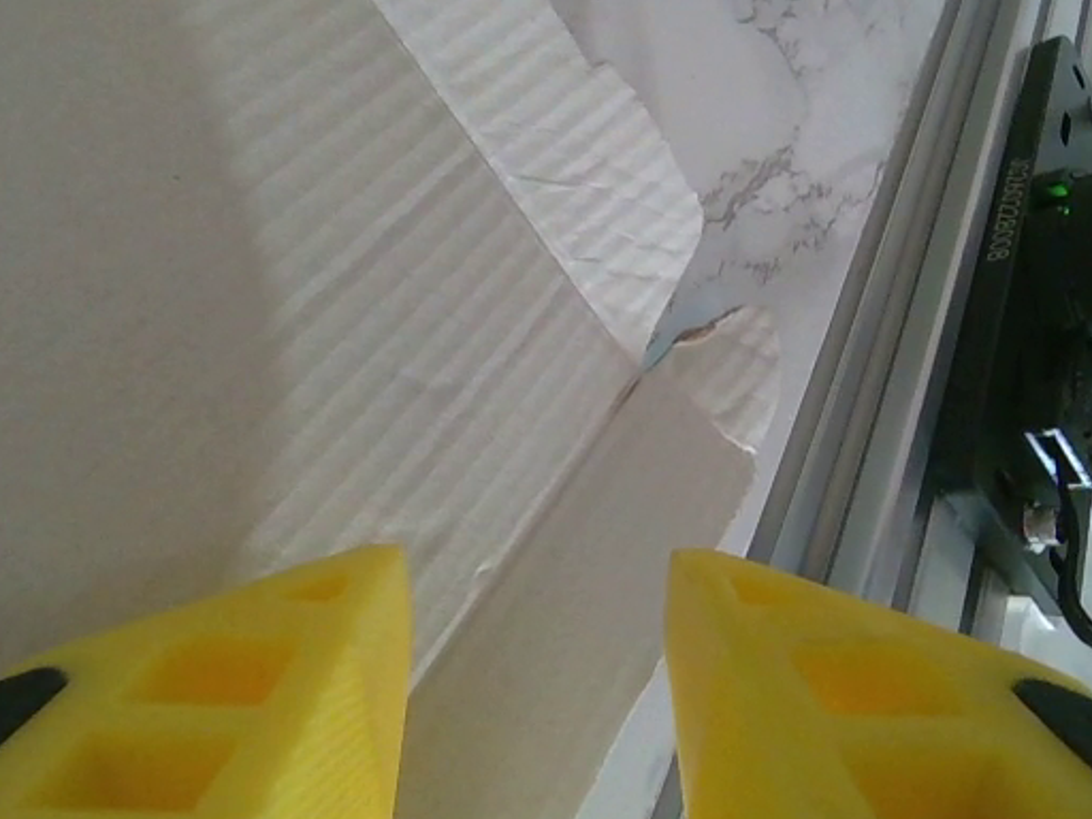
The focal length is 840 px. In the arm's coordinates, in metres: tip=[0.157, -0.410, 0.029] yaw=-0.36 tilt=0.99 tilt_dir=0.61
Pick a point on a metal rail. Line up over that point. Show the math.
Metal rail: at (877, 463)
Where the gripper would land: (446, 583)
Gap right in the image ≈ 0.117 m
Gap up in the image ≈ 0.024 m
Image right, in the arm's axes = (cos(yaw), sin(yaw)) = (cos(-0.36), sin(-0.36)) = (0.936, -0.352)
Image up, in the arm's axes = (-sin(yaw), cos(yaw)) = (0.352, 0.936)
Move = gap right × image right + gap up × image up = 0.117 × (0.936, -0.352) + 0.024 × (0.352, 0.936) = (0.118, -0.019) m
Goal = tip + move = (0.157, -0.410) + (0.118, -0.019) = (0.275, -0.429) m
Distance to move = √(0.118² + (-0.019)²) = 0.120 m
Lined up before moving (within 0.02 m)? 0.120 ≥ 0.02, so no
